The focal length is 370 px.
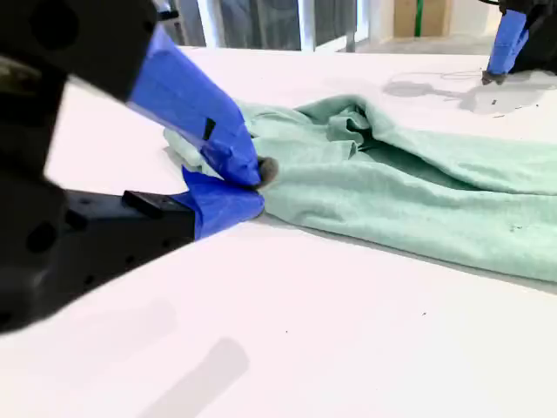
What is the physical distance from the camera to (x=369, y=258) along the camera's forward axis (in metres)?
0.190

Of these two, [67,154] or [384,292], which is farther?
[67,154]

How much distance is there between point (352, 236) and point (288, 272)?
0.045m

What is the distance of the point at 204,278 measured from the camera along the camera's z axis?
0.185 meters

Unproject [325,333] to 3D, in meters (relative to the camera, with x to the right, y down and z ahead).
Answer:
(0.011, 0.059, 0.151)

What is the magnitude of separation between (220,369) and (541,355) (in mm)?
116

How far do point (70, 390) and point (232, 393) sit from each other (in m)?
0.058

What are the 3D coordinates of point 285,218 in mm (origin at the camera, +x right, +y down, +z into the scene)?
(-7, 11, 226)

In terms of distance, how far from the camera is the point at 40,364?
0.147 meters

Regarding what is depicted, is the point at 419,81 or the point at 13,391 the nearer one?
the point at 13,391

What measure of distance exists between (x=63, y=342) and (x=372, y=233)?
5.89 inches

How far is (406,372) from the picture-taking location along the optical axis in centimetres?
13.5

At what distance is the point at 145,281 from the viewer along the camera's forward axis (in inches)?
7.29

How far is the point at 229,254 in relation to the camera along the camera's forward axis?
0.200 m

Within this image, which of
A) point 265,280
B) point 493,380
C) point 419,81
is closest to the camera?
point 493,380

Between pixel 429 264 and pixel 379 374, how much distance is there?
69 millimetres

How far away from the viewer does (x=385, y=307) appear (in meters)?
0.162

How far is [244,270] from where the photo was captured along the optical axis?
18.8 cm

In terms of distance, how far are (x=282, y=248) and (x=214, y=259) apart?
0.036m

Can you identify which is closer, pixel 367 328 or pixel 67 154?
pixel 367 328

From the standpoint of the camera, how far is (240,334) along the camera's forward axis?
15.3cm

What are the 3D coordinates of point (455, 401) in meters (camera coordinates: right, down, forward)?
(0.051, 0.072, 0.125)

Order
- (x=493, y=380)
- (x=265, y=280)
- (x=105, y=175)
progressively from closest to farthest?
1. (x=493, y=380)
2. (x=265, y=280)
3. (x=105, y=175)
